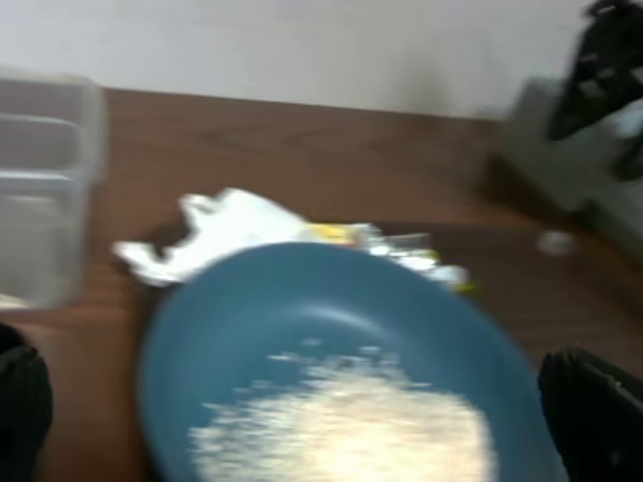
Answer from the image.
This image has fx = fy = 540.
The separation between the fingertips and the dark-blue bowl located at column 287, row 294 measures 9 inches.
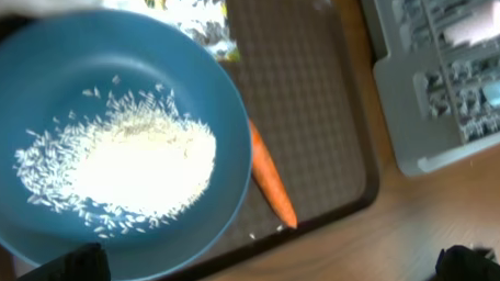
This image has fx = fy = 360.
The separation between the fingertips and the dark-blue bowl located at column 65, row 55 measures 10 inches.
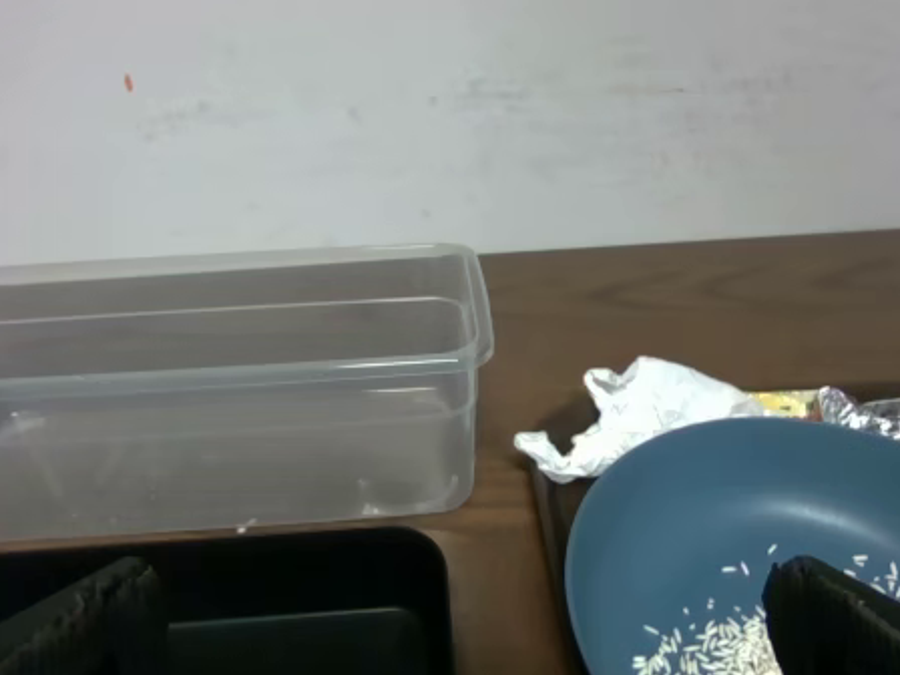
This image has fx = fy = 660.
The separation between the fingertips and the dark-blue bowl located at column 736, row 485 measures 10 inches.
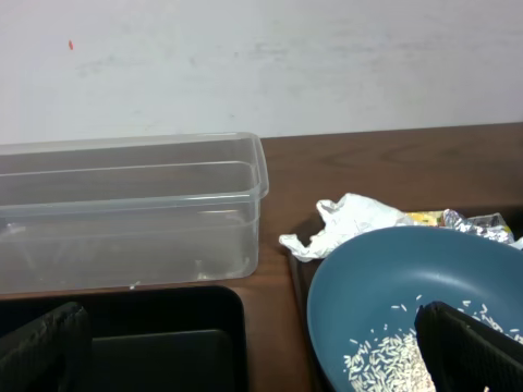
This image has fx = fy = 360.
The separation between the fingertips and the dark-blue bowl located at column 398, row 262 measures 10 inches.
